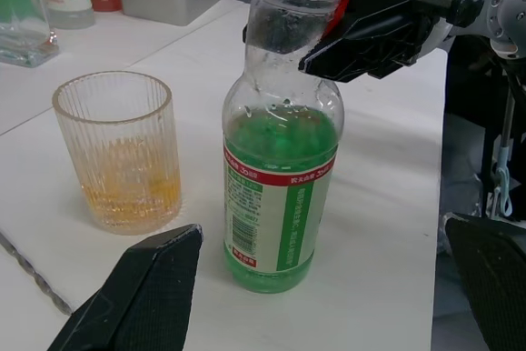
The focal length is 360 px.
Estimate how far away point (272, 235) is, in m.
0.203
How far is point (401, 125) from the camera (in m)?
0.423
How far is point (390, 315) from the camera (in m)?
0.233
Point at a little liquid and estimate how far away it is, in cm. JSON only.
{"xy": [127, 194], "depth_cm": 24.1}
